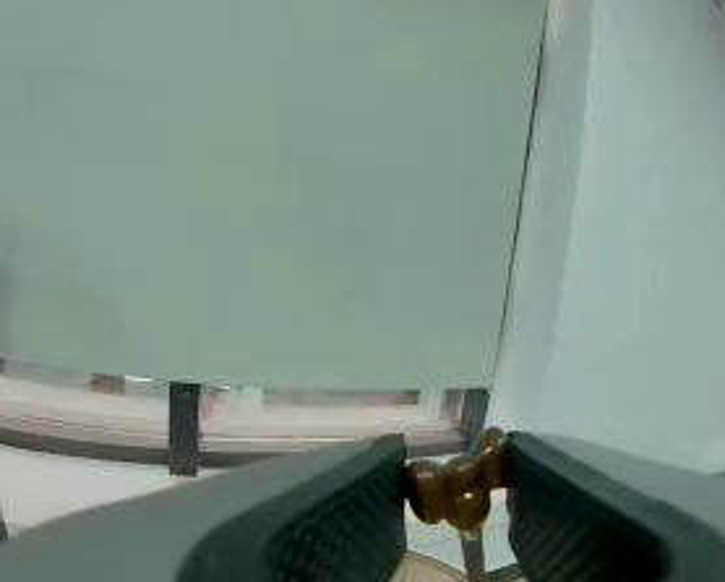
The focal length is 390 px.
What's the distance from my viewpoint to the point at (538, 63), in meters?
Approx. 1.116 m.
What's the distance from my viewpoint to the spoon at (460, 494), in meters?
Approx. 0.109 m.
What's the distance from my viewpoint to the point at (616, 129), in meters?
Approx. 1.006 m.
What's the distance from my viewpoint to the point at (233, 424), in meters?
Approx. 1.298 m.
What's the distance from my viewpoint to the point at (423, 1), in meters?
Approx. 0.969 m.
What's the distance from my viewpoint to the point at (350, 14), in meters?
Approx. 0.926 m.
